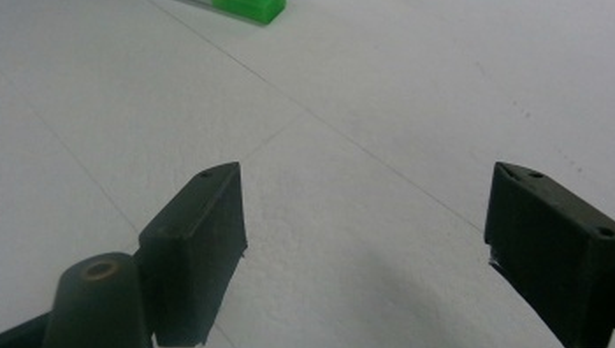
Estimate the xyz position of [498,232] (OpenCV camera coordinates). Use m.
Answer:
(0.047, 0.014, 0.090)

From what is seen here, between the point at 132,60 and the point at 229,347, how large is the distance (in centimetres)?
16.4

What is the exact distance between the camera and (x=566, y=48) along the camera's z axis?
20.6 centimetres

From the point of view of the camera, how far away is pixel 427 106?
0.612ft

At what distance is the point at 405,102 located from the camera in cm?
18.9

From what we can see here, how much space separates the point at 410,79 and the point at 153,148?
0.132 metres

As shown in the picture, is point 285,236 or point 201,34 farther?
point 201,34

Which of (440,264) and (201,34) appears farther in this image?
(201,34)

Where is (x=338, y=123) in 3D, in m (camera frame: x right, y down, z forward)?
(0.015, -0.024, 0.183)

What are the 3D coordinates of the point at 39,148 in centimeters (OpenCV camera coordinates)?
(-12.4, -1.2, 18.5)

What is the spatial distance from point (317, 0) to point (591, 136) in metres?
0.173

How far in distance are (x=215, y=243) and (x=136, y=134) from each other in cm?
12.5

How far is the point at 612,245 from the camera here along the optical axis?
6.2 cm

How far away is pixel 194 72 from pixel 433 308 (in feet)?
0.540

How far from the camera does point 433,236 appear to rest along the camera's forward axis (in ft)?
0.488

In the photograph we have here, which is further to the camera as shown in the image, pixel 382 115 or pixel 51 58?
pixel 51 58

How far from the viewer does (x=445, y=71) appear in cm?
20.0

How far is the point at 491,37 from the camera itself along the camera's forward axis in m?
0.214

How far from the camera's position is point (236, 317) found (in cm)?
13.7

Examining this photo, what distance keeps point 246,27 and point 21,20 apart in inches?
5.46

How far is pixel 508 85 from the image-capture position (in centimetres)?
19.2

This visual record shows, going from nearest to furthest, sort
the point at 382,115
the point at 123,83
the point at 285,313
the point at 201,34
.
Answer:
1. the point at 285,313
2. the point at 382,115
3. the point at 123,83
4. the point at 201,34

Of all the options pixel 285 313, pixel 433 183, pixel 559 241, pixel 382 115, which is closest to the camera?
pixel 559 241
